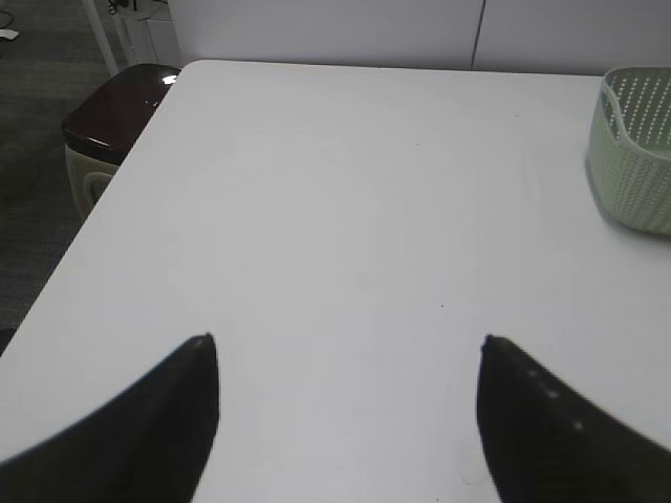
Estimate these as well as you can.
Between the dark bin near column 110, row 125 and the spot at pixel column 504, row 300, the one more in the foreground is the spot at pixel column 504, row 300.
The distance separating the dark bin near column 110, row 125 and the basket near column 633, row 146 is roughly 709mm.
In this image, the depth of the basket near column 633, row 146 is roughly 411mm.
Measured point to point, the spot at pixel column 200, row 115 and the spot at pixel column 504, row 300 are 362mm apart.
